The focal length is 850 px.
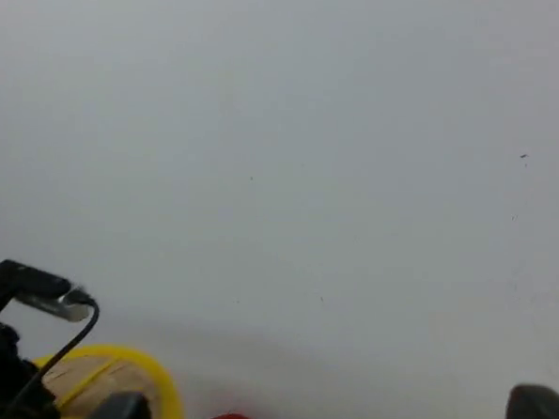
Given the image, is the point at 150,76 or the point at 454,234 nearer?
the point at 454,234

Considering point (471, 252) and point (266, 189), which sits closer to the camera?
point (471, 252)

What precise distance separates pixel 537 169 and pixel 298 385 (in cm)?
37.8

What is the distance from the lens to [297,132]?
0.77m

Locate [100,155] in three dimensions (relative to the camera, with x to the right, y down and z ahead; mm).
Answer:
(-193, -59, 930)

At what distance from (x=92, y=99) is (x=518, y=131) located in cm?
45.8

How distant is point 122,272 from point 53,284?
240 millimetres

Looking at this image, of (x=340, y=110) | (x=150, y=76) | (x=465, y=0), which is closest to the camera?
(x=465, y=0)

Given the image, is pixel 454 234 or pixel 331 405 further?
pixel 331 405

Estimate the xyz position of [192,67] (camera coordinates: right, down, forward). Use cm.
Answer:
(-8.2, -13.4, 81.0)

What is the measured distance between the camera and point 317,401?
0.90m

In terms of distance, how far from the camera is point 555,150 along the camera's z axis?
639 millimetres

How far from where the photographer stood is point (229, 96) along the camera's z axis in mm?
798

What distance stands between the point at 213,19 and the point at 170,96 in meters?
0.10

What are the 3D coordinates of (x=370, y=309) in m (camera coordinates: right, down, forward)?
(0.087, 0.095, 0.806)

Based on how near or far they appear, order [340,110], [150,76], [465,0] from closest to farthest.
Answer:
1. [465,0]
2. [340,110]
3. [150,76]

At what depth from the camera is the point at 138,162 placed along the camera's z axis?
35.49 inches

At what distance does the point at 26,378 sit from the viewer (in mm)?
715

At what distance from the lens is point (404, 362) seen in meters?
0.81

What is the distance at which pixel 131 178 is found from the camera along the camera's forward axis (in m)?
0.92

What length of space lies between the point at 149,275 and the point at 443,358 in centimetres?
35.8

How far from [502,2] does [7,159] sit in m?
0.64

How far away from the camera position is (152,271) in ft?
3.16
